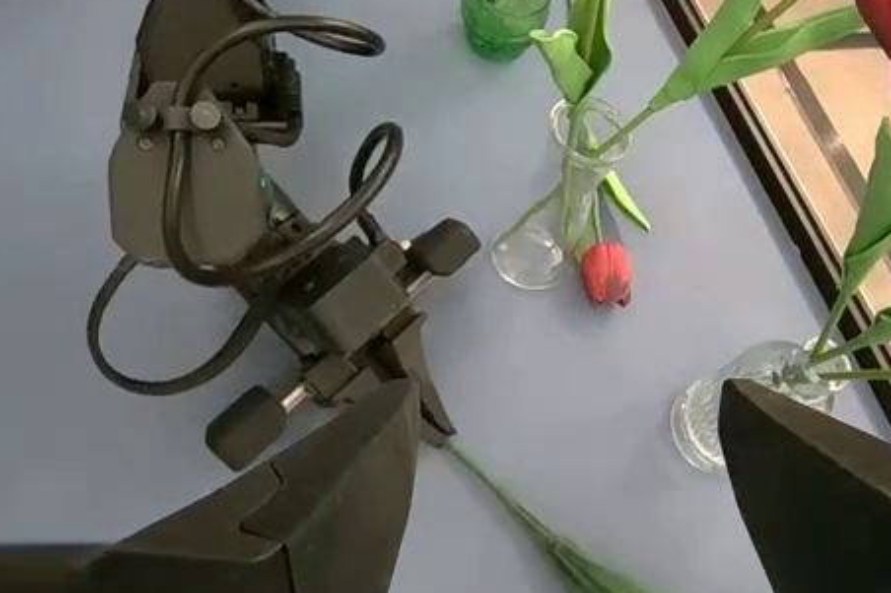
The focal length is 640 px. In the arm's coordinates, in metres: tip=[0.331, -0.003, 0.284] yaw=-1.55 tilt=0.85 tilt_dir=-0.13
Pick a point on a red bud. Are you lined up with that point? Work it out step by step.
Red bud: pixel (602, 268)
Going straight down, the gripper lands at: (454, 568)
Gap right in the image ~ 0.089 m
Gap up in the image ~ 0.193 m
Image right, in the arm's axes = (cos(yaw), sin(yaw)) = (cos(-1.55), sin(-1.55)) = (0.021, -1.000)
Image up, in the arm's axes = (-sin(yaw), cos(yaw)) = (1.000, 0.021)
Move = gap right * image right + gap up * image up = 0.089 * (0.021, -1.000) + 0.193 * (1.000, 0.021) = (0.195, -0.085) m
Target = tip + move = (0.331, -0.003) + (0.195, -0.085) = (0.526, -0.088) m
Length of the move = sqrt(0.195**2 + (-0.085)**2) = 0.213 m
Lined up (within 0.02 m)? 0.213 >= 0.02, so no
